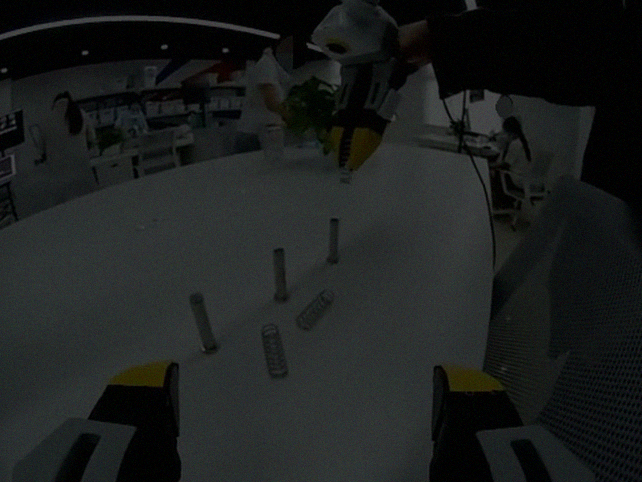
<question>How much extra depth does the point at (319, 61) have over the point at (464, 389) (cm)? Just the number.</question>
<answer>523.4</answer>
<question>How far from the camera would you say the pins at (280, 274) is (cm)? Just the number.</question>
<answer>28.2</answer>
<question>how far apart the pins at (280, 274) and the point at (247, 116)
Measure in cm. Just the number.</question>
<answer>152.7</answer>
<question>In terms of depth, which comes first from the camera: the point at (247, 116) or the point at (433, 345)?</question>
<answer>point at (433, 345)</answer>
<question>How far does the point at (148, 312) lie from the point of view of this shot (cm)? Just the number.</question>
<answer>26.0</answer>
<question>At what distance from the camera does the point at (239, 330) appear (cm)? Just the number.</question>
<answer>24.9</answer>
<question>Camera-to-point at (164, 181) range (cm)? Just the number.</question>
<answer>86.8</answer>
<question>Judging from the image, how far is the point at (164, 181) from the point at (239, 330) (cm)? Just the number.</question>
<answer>83.3</answer>
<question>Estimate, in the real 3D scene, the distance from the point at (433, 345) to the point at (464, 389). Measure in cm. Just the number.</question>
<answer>16.5</answer>
